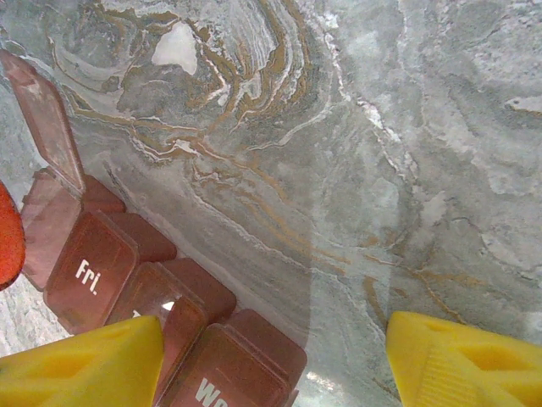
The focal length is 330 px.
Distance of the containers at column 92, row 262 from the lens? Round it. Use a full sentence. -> From the lens, the containers at column 92, row 262 is about 10 centimetres away.
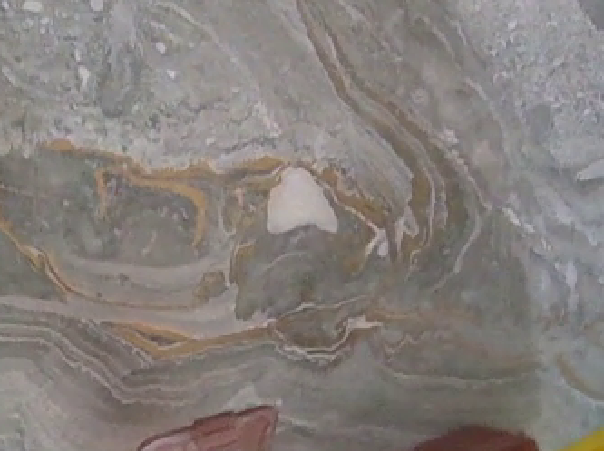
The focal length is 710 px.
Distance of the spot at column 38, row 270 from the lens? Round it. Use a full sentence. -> From the lens, the spot at column 38, row 270 is about 15 centimetres away.
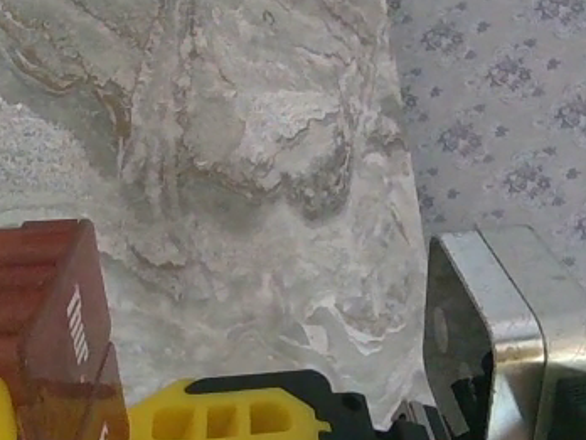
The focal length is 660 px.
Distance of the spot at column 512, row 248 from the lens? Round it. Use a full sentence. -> From the lens, the spot at column 512, row 248 is about 14 centimetres away.
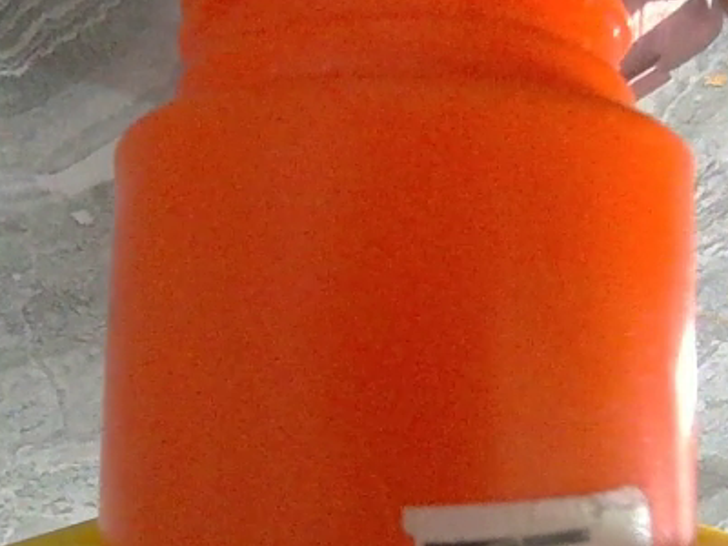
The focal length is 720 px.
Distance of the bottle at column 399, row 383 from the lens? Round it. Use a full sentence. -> From the lens, the bottle at column 399, row 383 is about 6 centimetres away.
